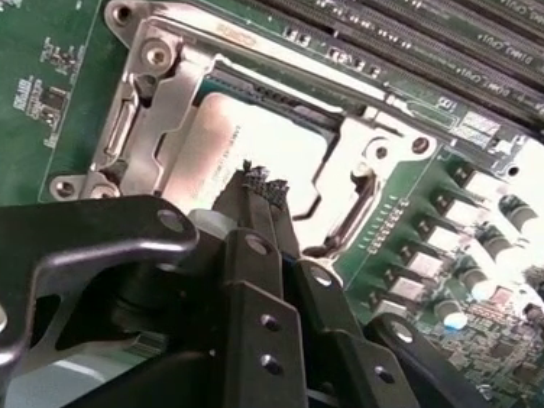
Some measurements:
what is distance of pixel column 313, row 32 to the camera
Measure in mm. About 158mm from the camera.
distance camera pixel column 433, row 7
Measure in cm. About 15.8cm.
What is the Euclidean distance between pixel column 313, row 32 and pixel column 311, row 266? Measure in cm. It comes to 6.6cm.
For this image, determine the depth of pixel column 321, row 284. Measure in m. 0.124m.
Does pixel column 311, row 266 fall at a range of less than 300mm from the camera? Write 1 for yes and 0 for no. 1
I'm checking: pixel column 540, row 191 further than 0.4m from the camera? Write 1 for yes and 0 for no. 0
